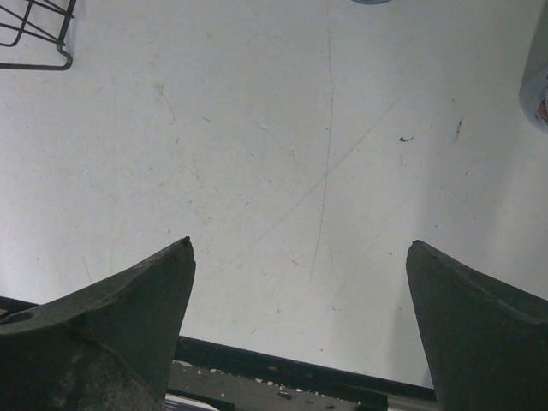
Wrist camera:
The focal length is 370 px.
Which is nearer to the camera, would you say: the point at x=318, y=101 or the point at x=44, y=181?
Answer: point at x=318, y=101
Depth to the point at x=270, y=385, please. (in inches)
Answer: 16.4
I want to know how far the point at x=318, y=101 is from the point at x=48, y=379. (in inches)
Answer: 12.1
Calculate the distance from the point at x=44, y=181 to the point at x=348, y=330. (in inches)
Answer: 14.4
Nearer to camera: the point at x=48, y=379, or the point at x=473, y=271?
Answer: point at x=48, y=379
